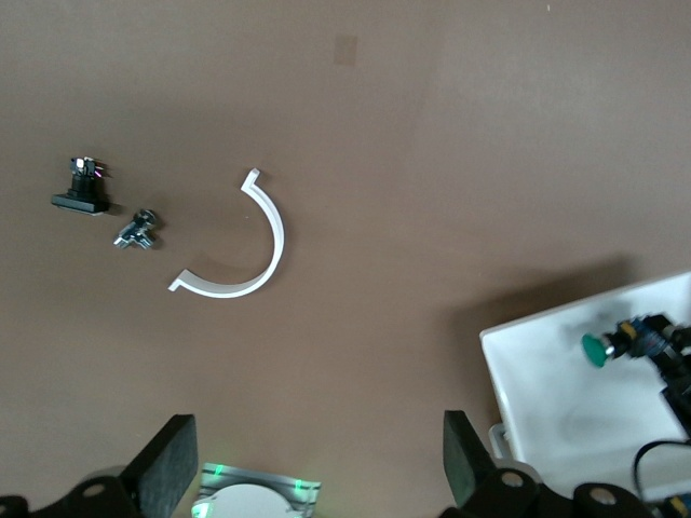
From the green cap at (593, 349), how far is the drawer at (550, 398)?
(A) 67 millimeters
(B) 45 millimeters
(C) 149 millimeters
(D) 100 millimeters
(D)
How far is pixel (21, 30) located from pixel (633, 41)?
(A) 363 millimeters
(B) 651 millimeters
(B)
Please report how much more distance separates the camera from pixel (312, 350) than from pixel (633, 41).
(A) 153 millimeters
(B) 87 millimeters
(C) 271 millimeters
(A)
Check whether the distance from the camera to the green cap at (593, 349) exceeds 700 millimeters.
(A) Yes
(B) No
(B)
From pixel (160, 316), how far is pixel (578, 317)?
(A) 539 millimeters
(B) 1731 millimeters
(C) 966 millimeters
(A)
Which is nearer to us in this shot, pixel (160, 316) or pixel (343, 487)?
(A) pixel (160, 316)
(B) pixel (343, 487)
(A)
